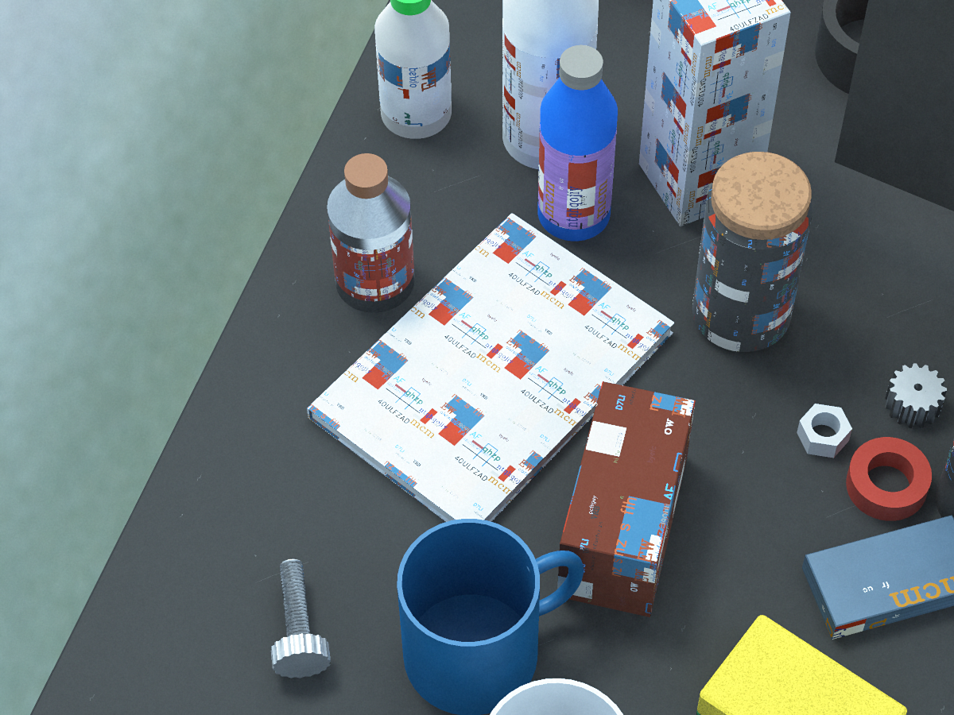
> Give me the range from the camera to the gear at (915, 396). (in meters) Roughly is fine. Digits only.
1.5
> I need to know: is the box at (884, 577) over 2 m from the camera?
No.
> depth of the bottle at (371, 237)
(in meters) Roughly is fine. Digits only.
1.5
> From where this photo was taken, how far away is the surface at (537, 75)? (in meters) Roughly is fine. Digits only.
1.6
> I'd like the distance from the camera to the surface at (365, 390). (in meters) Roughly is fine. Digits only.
1.5
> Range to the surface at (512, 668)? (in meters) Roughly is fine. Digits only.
1.4
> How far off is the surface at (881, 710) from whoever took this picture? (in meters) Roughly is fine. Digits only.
1.4
